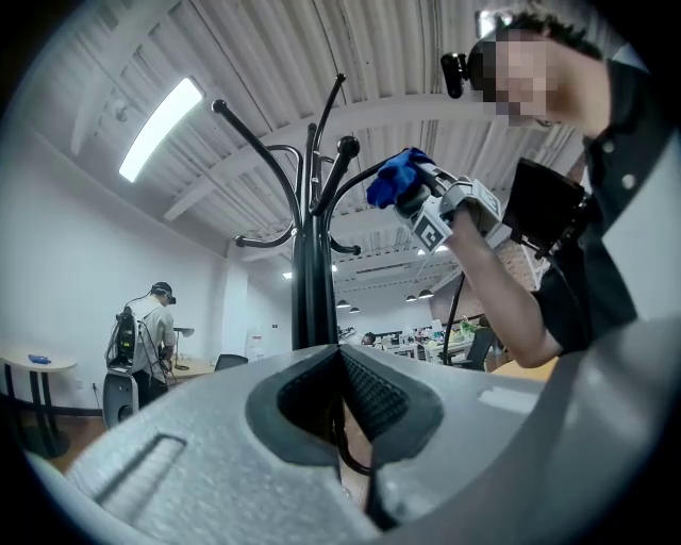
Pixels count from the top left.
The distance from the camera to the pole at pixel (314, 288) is 0.19 m.
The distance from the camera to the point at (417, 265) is 4.60 m.
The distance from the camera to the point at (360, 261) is 4.41 m.
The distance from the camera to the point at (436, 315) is 4.62 m.
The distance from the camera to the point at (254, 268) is 3.64 m.
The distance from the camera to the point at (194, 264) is 2.15 m.
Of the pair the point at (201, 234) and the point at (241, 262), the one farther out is the point at (241, 262).
